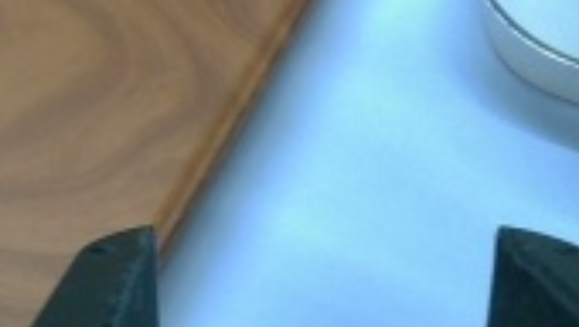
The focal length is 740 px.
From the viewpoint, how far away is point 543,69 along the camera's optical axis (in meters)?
0.16

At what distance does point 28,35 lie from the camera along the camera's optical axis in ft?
0.57

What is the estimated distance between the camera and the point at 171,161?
154 millimetres

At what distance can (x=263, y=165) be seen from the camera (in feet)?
0.52

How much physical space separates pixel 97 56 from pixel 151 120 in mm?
23

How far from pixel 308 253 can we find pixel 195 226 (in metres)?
0.02

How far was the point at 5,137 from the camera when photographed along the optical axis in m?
0.16

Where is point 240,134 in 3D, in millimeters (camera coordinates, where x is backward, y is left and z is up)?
(-162, 11, 6)

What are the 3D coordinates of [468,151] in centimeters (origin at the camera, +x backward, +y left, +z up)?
(-16.0, -3.8, 0.2)

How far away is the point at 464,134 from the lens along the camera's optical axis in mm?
162

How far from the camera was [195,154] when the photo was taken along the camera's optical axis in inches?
6.10

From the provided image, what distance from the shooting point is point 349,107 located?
166 millimetres

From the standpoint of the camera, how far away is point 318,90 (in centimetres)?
16.8

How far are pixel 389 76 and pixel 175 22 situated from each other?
5.1cm

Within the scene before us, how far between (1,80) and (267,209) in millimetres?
68

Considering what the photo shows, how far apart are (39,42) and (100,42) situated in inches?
0.56

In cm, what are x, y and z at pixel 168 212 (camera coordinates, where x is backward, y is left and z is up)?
(-14.7, 2.4, -1.0)

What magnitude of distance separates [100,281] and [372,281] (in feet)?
0.23
